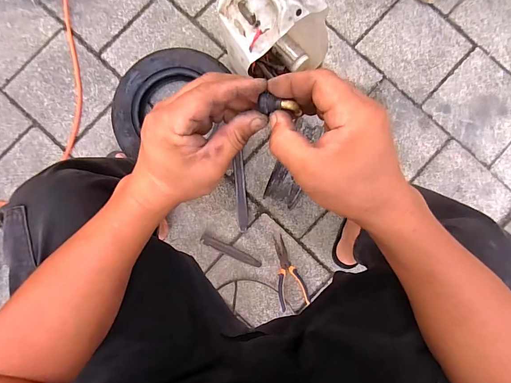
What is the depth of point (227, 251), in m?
0.845
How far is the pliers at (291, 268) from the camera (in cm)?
84.2
